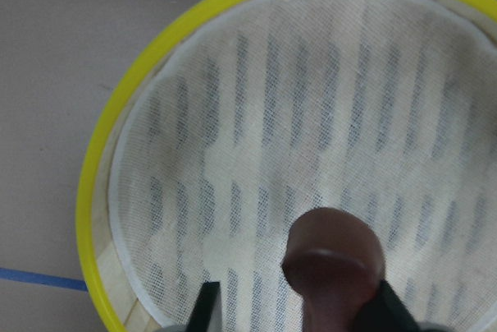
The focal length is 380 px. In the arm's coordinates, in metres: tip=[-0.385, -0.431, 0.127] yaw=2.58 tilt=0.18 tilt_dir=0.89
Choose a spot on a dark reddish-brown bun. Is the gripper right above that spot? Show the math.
Dark reddish-brown bun: at (333, 249)
Spot straight below the gripper: (294, 300)
Offset right in the picture ≈ 0.013 m
Offset up in the picture ≈ 0.033 m
Picture right, in the arm's axes = (cos(yaw), sin(yaw)) = (cos(2.58), sin(2.58)) = (-0.846, 0.533)
Picture up, in the arm's axes = (-sin(yaw), cos(yaw)) = (-0.533, -0.846)
Move = offset right · picture right + offset up · picture up = 0.013 · (-0.846, 0.533) + 0.033 · (-0.533, -0.846) = (-0.029, -0.021) m
Target = tip + move = (-0.385, -0.431) + (-0.029, -0.021) = (-0.414, -0.452) m
Length of the move = √((-0.029)² + (-0.021)²) = 0.036 m
Lined up (within 0.02 m)? 0.036 ≥ 0.02, so no
